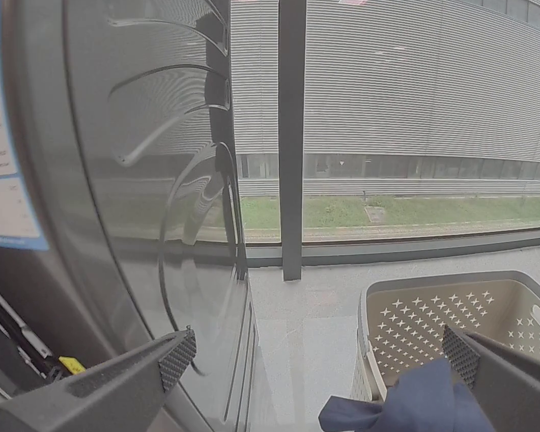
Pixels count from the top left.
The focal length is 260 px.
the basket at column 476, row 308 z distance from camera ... 17.2in
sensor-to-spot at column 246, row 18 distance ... 25.9in
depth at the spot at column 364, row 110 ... 31.6in
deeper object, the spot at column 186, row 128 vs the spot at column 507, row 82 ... the spot at column 507, row 82
